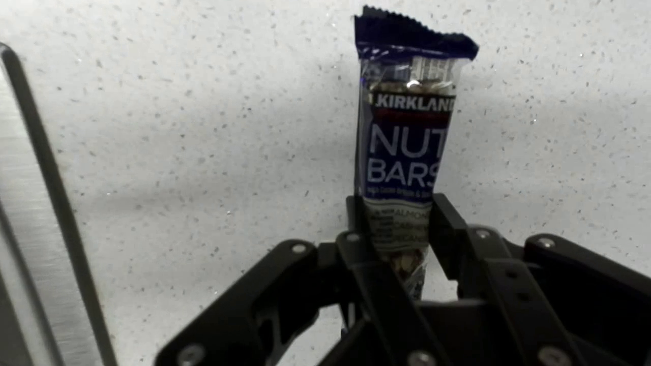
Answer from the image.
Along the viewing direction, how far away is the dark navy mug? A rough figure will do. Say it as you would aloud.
No dark navy mug in view.
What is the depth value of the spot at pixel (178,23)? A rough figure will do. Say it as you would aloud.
Seven inches.
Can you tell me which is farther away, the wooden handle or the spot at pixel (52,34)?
Not visible.
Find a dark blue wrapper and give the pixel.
(407,147)
